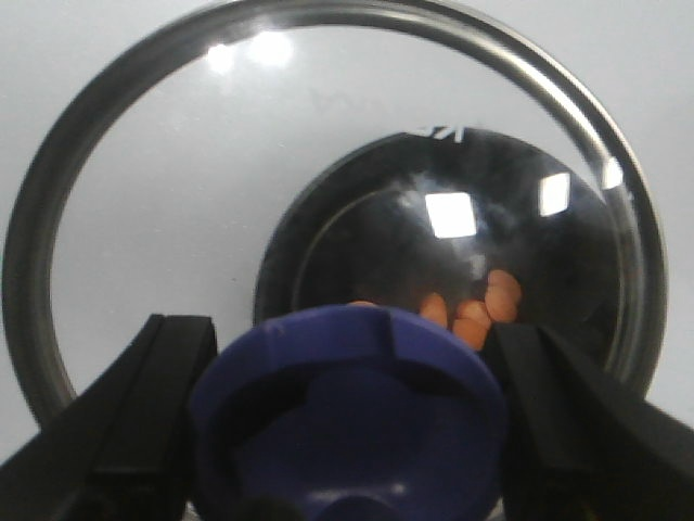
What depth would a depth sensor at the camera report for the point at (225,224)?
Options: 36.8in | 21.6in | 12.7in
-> 12.7in
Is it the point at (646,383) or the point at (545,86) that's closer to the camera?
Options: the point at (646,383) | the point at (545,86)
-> the point at (545,86)
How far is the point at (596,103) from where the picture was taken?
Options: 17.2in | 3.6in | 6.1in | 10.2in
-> 6.1in
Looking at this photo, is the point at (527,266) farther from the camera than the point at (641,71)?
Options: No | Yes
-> No
